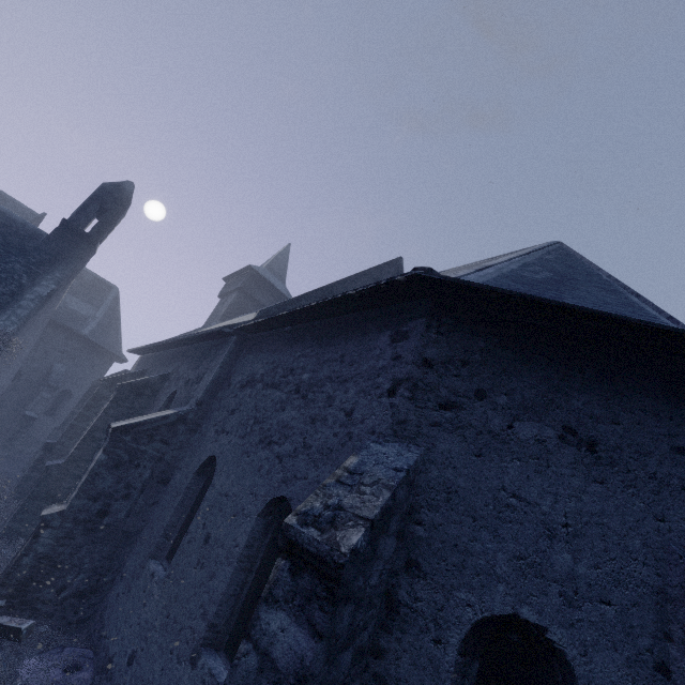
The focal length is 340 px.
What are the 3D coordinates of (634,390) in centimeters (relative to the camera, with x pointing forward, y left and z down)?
(404, -344, 56)

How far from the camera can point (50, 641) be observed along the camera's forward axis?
244 inches

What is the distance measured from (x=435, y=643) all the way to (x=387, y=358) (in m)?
3.11

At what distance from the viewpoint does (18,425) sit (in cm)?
1831

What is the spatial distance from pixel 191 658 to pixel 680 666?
17.0 feet

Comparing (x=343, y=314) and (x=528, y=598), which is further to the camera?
(x=343, y=314)

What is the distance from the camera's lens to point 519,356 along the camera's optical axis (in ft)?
14.4

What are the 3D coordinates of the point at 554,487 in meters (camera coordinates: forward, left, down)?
(3.68, -2.28, 1.56)

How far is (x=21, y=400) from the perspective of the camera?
1931 cm

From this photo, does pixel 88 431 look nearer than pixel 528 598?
No

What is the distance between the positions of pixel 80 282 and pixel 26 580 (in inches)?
895

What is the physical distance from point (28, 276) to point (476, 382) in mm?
14433

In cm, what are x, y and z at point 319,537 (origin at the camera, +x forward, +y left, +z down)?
(277, 19, 158)

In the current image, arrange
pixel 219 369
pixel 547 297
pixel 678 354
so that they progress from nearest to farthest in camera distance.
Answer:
pixel 678 354
pixel 547 297
pixel 219 369

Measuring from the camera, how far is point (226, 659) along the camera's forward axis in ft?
13.9

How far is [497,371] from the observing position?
4.33 m

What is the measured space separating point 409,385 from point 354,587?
7.45 ft

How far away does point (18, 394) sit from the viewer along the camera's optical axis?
19.2 metres

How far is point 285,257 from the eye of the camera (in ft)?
87.5

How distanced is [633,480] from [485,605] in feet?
6.69

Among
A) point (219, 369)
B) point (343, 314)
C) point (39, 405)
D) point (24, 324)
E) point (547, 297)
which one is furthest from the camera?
point (39, 405)

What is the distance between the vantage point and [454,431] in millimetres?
4055

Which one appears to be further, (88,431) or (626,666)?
(88,431)
